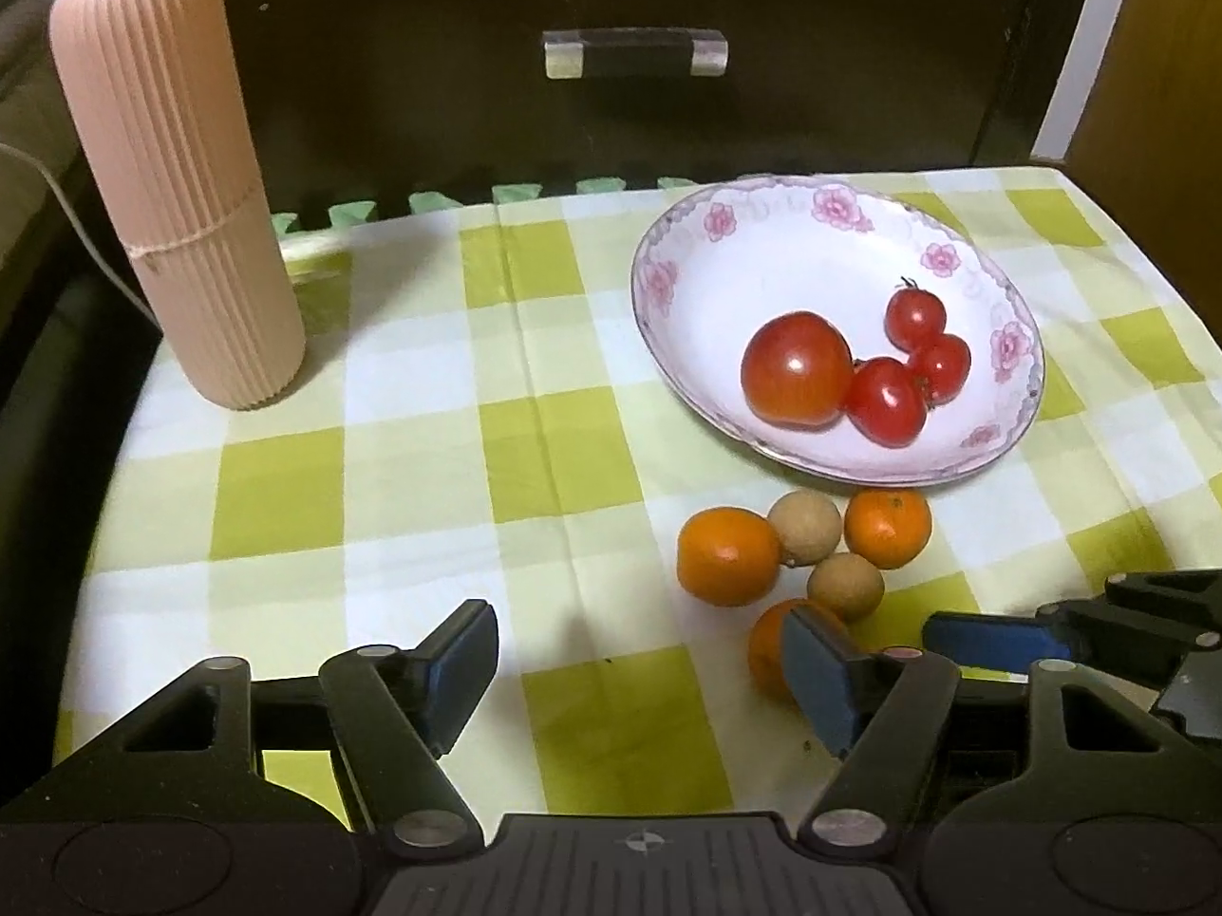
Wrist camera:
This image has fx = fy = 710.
Let me know the depth of the handle. I need it in inches. A rough figure will do. 12 inches
Find the depth of the white flowered plate. I need it in inches. A rough figure will do. 13 inches
Is the large tomato more than 2.2 inches wide, edge to edge? Return a boolean. False
Which is more close to camera, the pink ribbed cylinder or the green-checked cloth? The pink ribbed cylinder
